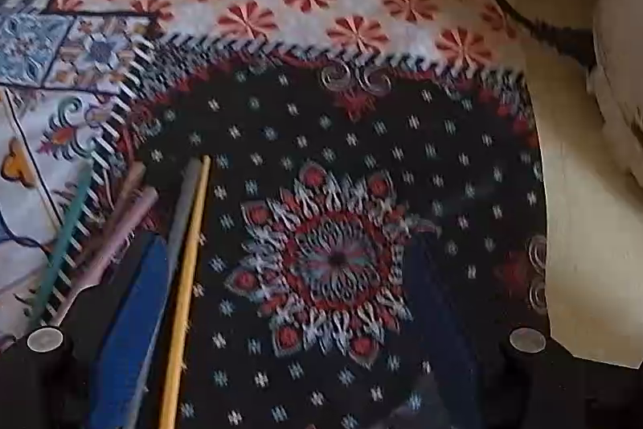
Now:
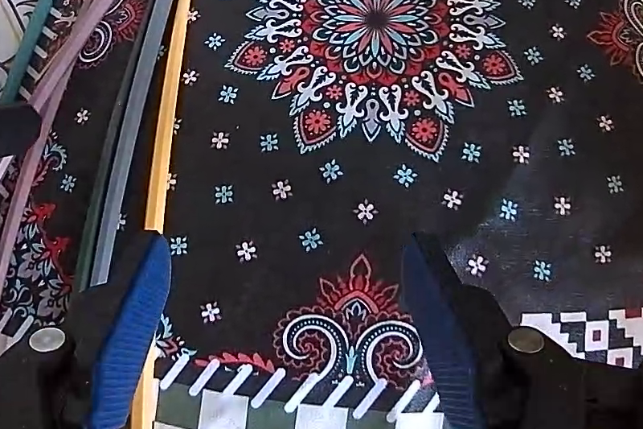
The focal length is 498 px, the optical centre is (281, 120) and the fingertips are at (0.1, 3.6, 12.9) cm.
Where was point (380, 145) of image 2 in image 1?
[331, 355]
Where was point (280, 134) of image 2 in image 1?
[262, 342]
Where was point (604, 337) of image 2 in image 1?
out of view
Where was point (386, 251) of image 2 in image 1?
[329, 424]
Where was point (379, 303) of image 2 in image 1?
out of view
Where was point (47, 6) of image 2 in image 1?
[80, 203]
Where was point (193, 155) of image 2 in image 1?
[200, 349]
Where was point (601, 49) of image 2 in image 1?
[504, 283]
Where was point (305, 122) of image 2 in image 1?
[280, 335]
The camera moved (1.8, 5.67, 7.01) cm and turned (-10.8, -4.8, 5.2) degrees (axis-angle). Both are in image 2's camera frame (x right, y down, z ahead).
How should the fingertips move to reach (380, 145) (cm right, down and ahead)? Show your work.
Match in image 1: (331, 355)
Lens distortion: too large to triangulate
Depth ≈ 15.7 cm
Right of the camera = (x - centre x) * depth / focal length = (380 - 281) * 15.7 / 498 = 3.1 cm
Down from the camera = (y - centre y) * depth / focal length = (145 - 120) * 15.7 / 498 = 0.8 cm
From the fingertips = (right, down, depth) - fingertips = (3.1, 0.8, 15.7) - (0.1, 3.6, 12.9) = (3.0, -2.8, 2.8) cm
Between the fingers? no
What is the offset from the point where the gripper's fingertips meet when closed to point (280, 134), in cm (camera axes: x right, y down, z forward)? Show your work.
Match in image 1: (262, 342)
Lens distortion: too large to triangulate
Depth ≈ 16.5 cm
Right of the camera = (x - centre x) * depth / focal length = (280 - 281) * 16.5 / 498 = 0.0 cm
Down from the camera = (y - centre y) * depth / focal length = (134 - 120) * 16.5 / 498 = 0.5 cm
From the fingertips = (right, down, depth) - fingertips = (0.0, 0.5, 16.5) - (0.1, 3.6, 12.9) = (-0.1, -3.1, 3.6) cm
Between the fingers? no
